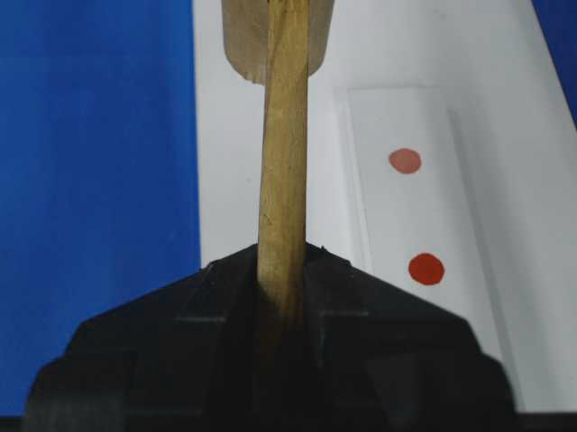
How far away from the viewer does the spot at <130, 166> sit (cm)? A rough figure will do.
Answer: around 33 centimeters
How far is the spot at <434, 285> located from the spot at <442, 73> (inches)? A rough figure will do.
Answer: around 6 inches
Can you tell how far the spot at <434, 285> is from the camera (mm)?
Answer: around 281 millimeters
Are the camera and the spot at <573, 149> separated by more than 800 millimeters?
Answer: nope
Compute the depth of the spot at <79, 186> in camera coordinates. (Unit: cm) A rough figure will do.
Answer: around 32 centimeters
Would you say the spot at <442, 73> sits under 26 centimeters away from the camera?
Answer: nope
